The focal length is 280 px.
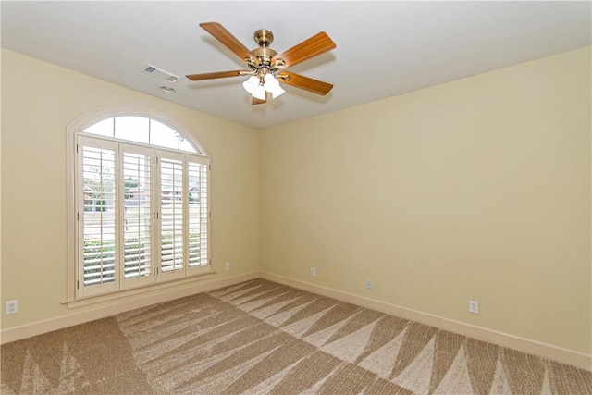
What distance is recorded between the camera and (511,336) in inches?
107

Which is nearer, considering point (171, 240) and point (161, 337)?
point (161, 337)

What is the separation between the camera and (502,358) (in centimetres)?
253

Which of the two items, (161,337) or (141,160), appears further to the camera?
(141,160)

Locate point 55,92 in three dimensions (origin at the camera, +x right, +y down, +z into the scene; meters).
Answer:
(-2.49, -1.09, 2.95)

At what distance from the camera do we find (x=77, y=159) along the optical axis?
10.1 ft

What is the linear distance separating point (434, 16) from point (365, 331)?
2.95 m

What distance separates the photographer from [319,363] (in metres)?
2.45

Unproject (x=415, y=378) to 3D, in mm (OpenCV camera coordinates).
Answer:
(943, 1427, 2236)

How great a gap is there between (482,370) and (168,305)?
11.4 feet

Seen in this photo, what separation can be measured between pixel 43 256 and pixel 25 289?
0.32 meters

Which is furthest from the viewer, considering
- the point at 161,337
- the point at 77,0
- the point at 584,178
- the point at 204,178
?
the point at 204,178

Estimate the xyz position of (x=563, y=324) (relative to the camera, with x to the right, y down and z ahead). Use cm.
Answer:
(236, 112, 251)

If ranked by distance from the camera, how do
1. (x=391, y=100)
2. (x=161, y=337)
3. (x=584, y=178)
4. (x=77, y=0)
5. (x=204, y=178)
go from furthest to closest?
(x=204, y=178) → (x=391, y=100) → (x=161, y=337) → (x=584, y=178) → (x=77, y=0)

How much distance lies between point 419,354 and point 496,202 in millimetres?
1655

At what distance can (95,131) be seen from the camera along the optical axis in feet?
10.7

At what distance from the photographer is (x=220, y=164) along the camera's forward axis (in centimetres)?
456

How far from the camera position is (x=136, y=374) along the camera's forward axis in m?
2.26

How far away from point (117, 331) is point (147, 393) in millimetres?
1205

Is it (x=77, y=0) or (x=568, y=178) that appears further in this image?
(x=568, y=178)

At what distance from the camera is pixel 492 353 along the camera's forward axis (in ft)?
8.54

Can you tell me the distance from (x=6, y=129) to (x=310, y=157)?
345cm

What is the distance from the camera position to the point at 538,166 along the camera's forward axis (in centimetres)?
262
